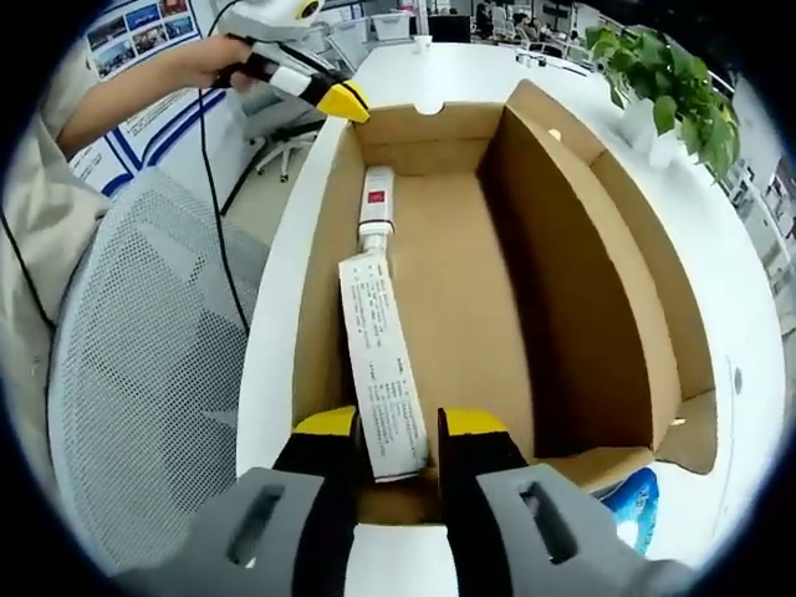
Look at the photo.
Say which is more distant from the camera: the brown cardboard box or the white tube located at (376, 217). It's the white tube.
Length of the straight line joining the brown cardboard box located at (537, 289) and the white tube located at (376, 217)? 14.0 cm or so.
